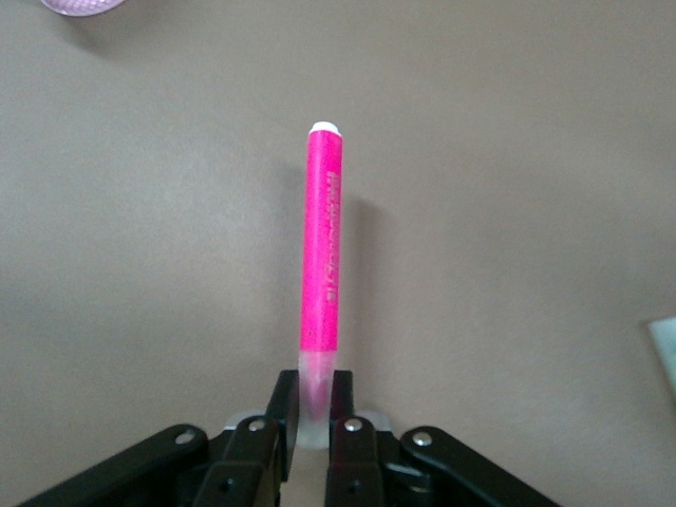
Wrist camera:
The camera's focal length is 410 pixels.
> What is the distance between the camera and the surface at 602,276?
Options: 5.6 centimeters | 8.5 centimeters | 13.0 centimeters | 19.9 centimeters
19.9 centimeters
> What is the distance between the camera and the marker located at 322,255?
Options: 16.0 centimeters | 11.4 centimeters | 5.8 centimeters | 8.1 centimeters
16.0 centimeters
> What is the distance between the camera and the surface at 518,429?
Options: 59.3 centimeters | 18.5 centimeters | 33.1 centimeters
18.5 centimeters
